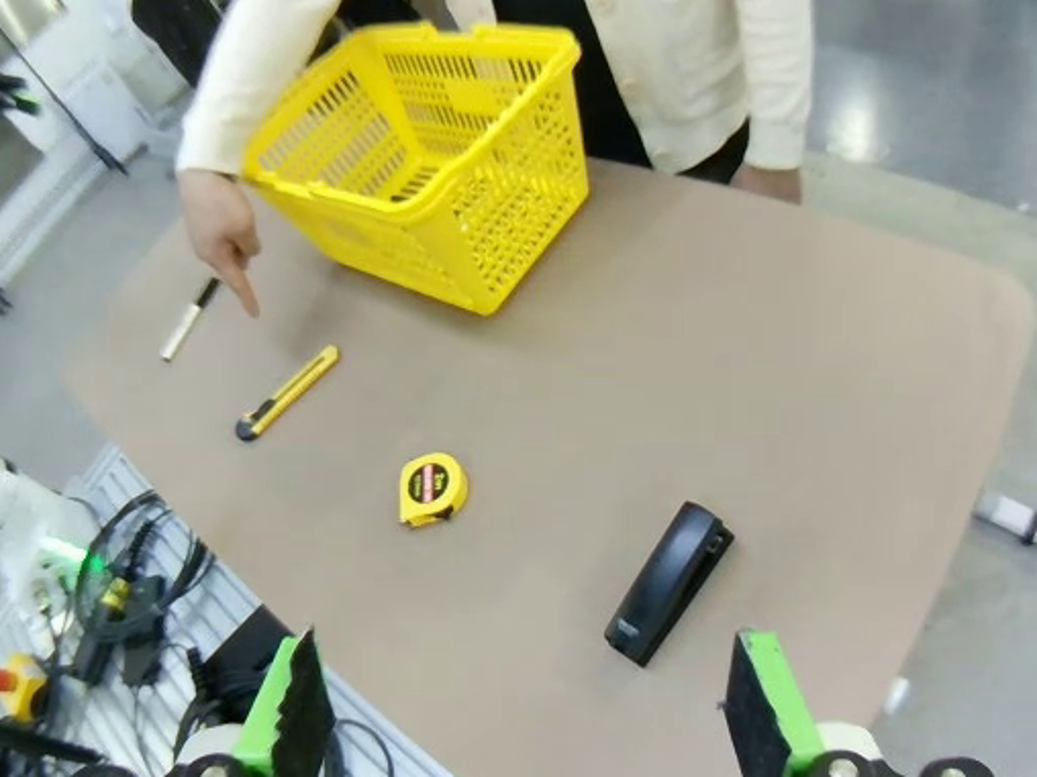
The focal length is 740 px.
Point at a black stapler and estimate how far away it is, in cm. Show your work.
Pixel: (697, 539)
Edge pixels: (622, 651), (713, 514)
Size in pixels = √((713 − 622)² + (651 − 514)²) = 164 px
Actual size ≈ 11.3 cm
Depth = focal length × actual size / size in pixels = 740 × 11.3 / 164 = 51.0 cm
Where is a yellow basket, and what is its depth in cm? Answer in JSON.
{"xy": [421, 151], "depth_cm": 90.7}
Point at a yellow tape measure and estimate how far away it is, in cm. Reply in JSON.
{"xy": [433, 484], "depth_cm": 63.2}
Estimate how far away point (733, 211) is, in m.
0.697
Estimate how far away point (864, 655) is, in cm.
45.3
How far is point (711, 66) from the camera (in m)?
0.760
